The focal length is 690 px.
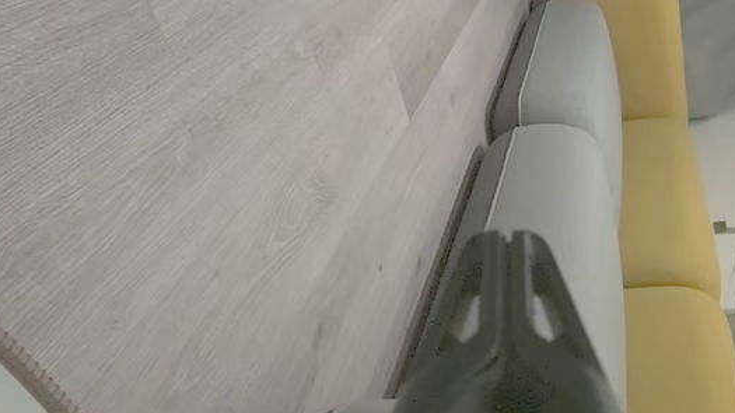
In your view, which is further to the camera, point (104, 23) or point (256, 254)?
point (256, 254)

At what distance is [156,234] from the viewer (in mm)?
756

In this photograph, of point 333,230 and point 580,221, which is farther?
point 580,221

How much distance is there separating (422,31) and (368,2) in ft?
1.004

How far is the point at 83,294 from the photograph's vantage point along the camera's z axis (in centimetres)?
66.8

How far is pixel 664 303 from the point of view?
6.388 ft

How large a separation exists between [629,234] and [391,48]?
123.4 cm

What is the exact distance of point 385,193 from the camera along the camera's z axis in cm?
129.6

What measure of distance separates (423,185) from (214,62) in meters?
0.700

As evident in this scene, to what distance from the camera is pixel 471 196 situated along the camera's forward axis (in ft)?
5.887

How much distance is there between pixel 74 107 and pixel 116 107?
50 millimetres

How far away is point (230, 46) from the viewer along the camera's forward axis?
898 millimetres

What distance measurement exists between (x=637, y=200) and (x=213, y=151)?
188.3 cm

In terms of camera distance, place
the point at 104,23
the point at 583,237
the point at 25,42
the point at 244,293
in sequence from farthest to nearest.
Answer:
the point at 583,237 → the point at 244,293 → the point at 104,23 → the point at 25,42

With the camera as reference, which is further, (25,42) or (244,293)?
(244,293)

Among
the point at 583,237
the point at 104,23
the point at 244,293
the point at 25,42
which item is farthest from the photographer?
the point at 583,237

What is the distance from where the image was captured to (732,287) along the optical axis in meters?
2.301

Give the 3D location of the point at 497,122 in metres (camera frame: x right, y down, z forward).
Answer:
(0.380, -0.250, 2.004)

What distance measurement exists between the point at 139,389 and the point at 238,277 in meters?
0.189

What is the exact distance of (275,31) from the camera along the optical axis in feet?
3.255

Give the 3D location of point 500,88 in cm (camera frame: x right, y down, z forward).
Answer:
(43.3, -39.2, 223.4)

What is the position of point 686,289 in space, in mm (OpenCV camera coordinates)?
(972, 262, 1983)

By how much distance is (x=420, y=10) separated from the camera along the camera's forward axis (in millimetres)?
1574
